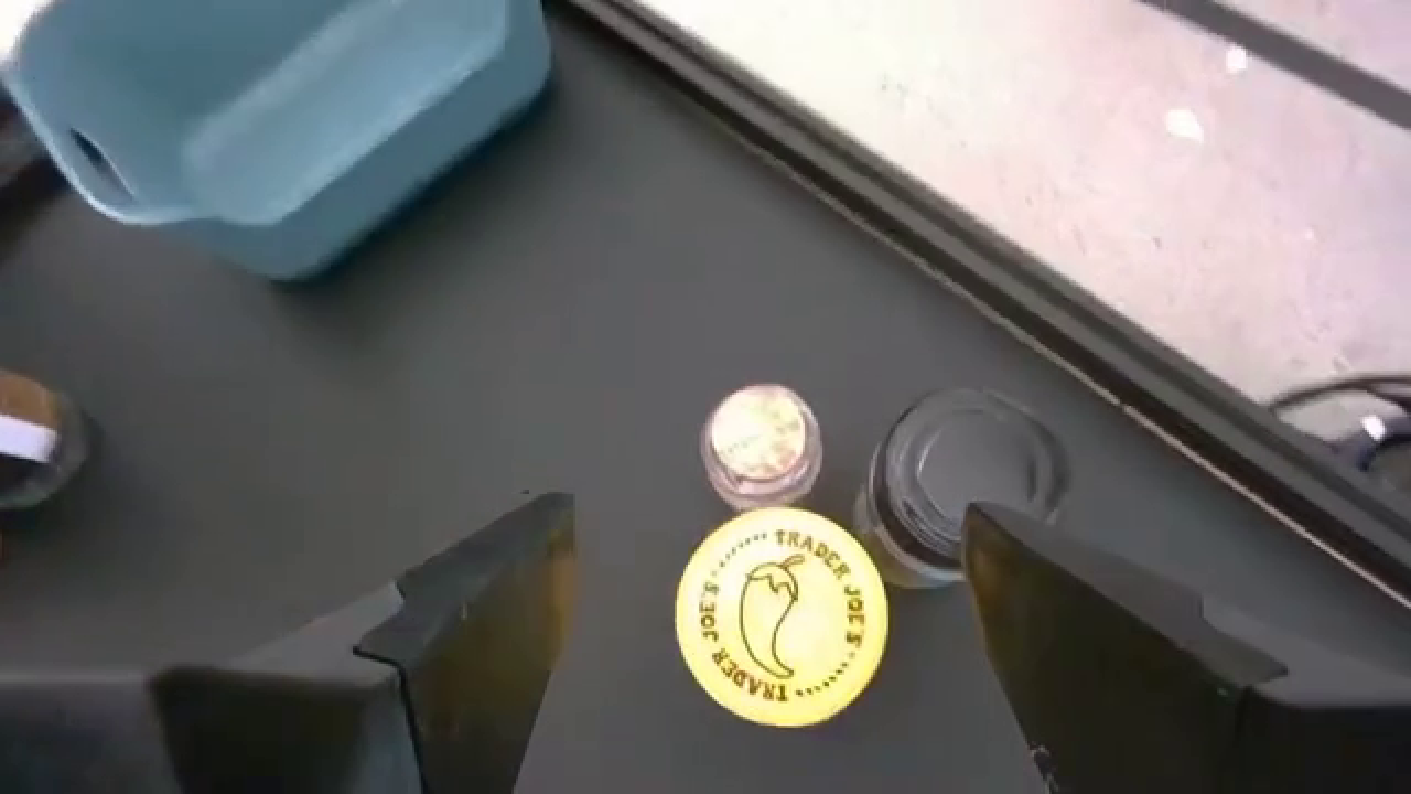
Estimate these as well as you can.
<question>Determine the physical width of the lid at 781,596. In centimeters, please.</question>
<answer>About 5 centimeters.</answer>
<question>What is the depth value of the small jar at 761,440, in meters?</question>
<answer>About 0.22 meters.</answer>
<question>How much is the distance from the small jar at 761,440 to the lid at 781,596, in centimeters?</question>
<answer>About 7 centimeters.</answer>
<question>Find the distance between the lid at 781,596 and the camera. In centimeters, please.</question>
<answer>About 16 centimeters.</answer>
